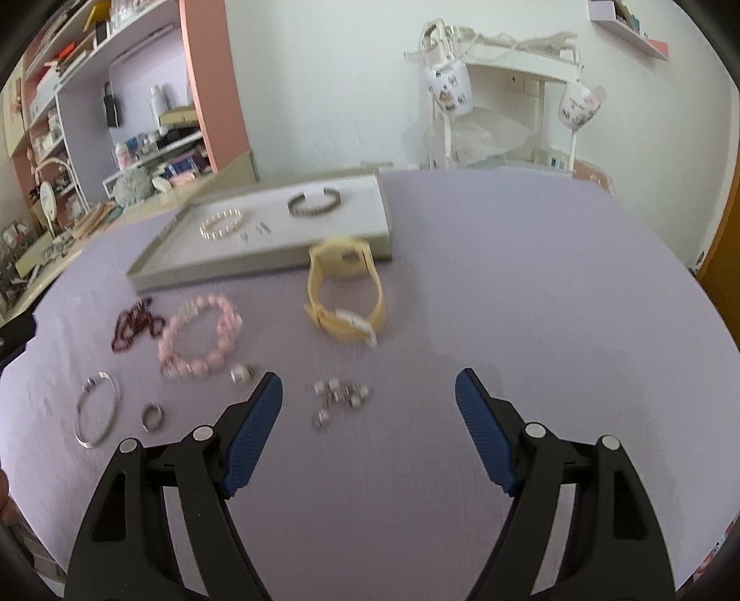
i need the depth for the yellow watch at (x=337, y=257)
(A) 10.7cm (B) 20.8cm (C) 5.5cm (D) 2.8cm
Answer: (B)
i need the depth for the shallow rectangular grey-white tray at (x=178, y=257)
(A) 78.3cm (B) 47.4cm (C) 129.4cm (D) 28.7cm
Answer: (D)
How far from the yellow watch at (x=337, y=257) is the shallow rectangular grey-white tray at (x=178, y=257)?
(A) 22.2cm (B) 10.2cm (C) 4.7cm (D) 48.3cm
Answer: (A)
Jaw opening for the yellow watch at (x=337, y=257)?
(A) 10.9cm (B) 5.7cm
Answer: (B)
